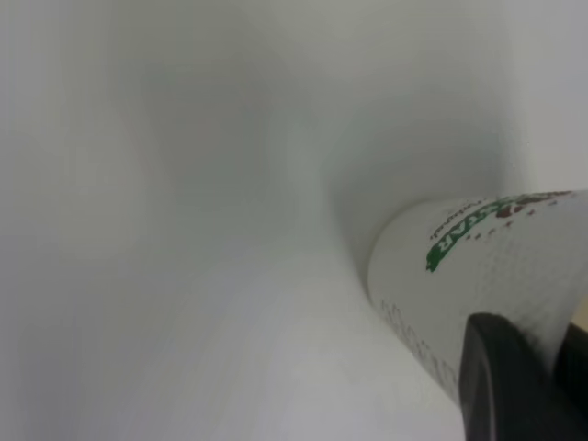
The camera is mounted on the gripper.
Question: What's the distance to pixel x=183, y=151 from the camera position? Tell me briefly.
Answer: From the lens, pixel x=183, y=151 is about 0.221 meters away.

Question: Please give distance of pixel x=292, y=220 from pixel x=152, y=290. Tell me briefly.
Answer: Pixel x=292, y=220 and pixel x=152, y=290 sit about 0.063 meters from each other.

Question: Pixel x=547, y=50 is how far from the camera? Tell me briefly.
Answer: The depth of pixel x=547, y=50 is 0.241 meters.

